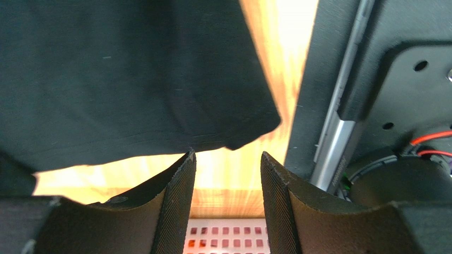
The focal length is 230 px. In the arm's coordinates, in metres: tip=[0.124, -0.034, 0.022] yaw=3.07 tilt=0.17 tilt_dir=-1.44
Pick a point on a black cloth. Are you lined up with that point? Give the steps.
Black cloth: at (132, 78)
Where the gripper would land: (229, 136)
Offset right in the picture ≈ -0.058 m
Offset up in the picture ≈ 0.045 m
Picture right, in the arm's axes = (cos(yaw), sin(yaw)) = (cos(3.07), sin(3.07)) = (-0.997, 0.072)
Picture up, in the arm's axes = (-sin(yaw), cos(yaw)) = (-0.072, -0.997)
Move = offset right × picture right + offset up × picture up = -0.058 × (-0.997, 0.072) + 0.045 × (-0.072, -0.997) = (0.055, -0.049) m
Target = tip + move = (0.124, -0.034) + (0.055, -0.049) = (0.179, -0.083) m
Distance to move = √(0.055² + (-0.049)²) = 0.074 m
Lined up (within 0.02 m)? 0.074 ≥ 0.02, so no
